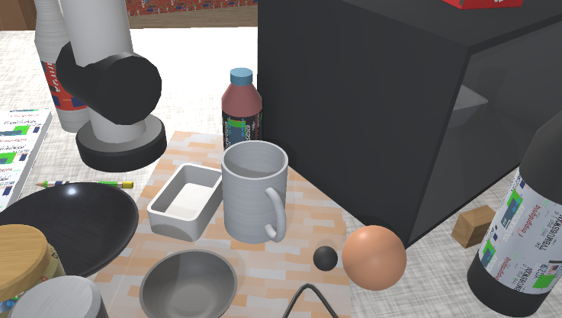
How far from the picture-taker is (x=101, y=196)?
0.503 m

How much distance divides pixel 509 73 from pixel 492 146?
16.0 centimetres

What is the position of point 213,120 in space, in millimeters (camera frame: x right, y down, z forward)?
(-115, -66, 703)

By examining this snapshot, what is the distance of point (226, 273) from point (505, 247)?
274mm

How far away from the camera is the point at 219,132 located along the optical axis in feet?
2.210

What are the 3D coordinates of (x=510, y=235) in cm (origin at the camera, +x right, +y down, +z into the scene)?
(21.4, 7.1, 37.7)

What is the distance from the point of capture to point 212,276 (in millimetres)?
430

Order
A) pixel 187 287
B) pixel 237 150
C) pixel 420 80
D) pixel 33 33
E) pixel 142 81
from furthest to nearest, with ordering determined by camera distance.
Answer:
1. pixel 33 33
2. pixel 142 81
3. pixel 237 150
4. pixel 187 287
5. pixel 420 80

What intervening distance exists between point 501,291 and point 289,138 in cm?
31.7

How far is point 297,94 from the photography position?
532mm

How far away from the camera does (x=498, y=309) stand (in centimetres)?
41.7

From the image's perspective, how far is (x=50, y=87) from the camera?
2.011 ft

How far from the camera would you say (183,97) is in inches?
30.07

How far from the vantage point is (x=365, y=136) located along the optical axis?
0.459 m

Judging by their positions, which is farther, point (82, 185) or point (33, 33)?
point (33, 33)

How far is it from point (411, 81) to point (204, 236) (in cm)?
28.7
